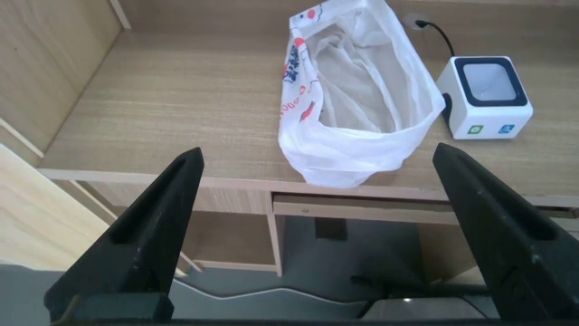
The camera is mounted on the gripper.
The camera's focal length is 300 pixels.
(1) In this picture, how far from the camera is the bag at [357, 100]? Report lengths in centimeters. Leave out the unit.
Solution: 44.1
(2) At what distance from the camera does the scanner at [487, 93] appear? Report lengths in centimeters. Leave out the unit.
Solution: 39.5
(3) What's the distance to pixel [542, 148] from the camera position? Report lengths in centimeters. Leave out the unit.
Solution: 42.4
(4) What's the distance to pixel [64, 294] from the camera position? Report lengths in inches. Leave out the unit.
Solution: 2.7
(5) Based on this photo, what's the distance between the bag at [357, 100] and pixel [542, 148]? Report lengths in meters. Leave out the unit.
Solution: 0.274
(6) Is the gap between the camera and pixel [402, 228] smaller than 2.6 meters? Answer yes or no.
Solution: yes
